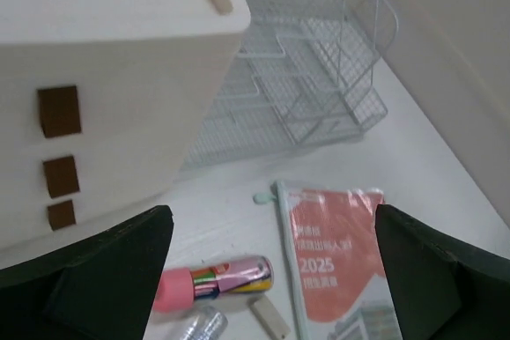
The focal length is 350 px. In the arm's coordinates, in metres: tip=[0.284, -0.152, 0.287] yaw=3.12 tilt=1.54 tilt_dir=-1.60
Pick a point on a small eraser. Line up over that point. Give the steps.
Small eraser: at (273, 322)
Going straight down, the gripper lands at: (155, 336)
Error right in the image ~ 0.128 m
Error up in the image ~ 0.027 m
Image right, in the arm's axes = (cos(yaw), sin(yaw)) = (cos(3.12), sin(3.12)) = (-1.000, 0.022)
Image up, in the arm's axes = (-sin(yaw), cos(yaw)) = (-0.022, -1.000)
Move = error right * image right + error up * image up = 0.128 * (-1.000, 0.022) + 0.027 * (-0.022, -1.000) = (-0.129, -0.024) m
Target = tip + move = (0.284, -0.152) + (-0.129, -0.024) = (0.155, -0.176) m
Distance to move = sqrt((-0.129)**2 + (-0.024)**2) = 0.131 m
Lined up before the move (within 0.02 m)? 0.131 >= 0.02, so no
